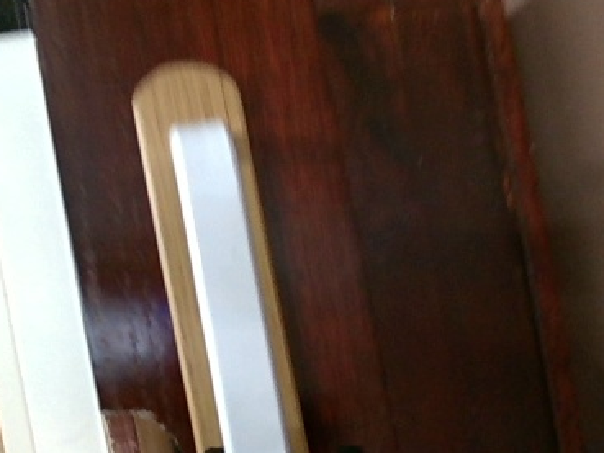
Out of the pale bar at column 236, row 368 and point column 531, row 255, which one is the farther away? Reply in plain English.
Out of the pale bar at column 236, row 368 and point column 531, row 255, the one further from the camera is point column 531, row 255.
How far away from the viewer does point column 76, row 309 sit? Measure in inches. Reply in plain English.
In camera coordinates, point column 76, row 309 has a depth of 10.4 inches.
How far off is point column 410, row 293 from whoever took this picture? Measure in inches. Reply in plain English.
Point column 410, row 293 appears at a camera distance of 11.1 inches.
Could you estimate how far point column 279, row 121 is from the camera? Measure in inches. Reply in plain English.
Looking through the camera, point column 279, row 121 is about 7.0 inches away.
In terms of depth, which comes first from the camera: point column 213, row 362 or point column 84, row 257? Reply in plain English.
When point column 213, row 362 and point column 84, row 257 are compared by distance to the camera, the closer is point column 213, row 362.
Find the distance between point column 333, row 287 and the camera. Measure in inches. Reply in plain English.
In camera coordinates, point column 333, row 287 has a depth of 7.0 inches.
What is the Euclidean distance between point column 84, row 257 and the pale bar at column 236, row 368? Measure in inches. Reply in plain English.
The distance separating point column 84, row 257 and the pale bar at column 236, row 368 is roughly 2.3 inches.
